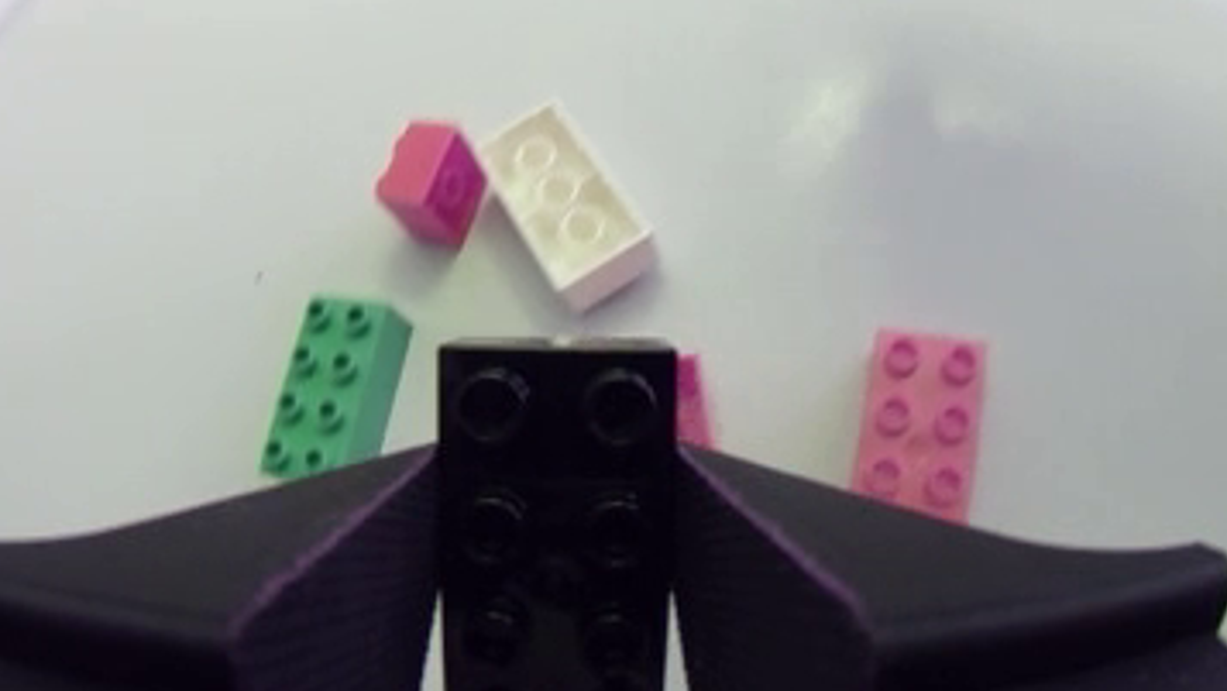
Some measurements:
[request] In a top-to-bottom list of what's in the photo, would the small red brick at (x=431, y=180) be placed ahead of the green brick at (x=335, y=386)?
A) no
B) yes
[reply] B
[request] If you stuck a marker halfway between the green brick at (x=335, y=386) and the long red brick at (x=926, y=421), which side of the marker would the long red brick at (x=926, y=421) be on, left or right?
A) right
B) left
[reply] A
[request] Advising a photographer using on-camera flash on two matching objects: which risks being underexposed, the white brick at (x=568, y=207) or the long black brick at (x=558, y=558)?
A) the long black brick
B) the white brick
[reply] B
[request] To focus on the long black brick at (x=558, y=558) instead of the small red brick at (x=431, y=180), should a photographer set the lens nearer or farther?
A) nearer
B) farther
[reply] A
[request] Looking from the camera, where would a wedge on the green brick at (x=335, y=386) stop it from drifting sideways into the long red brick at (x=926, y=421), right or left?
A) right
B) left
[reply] A
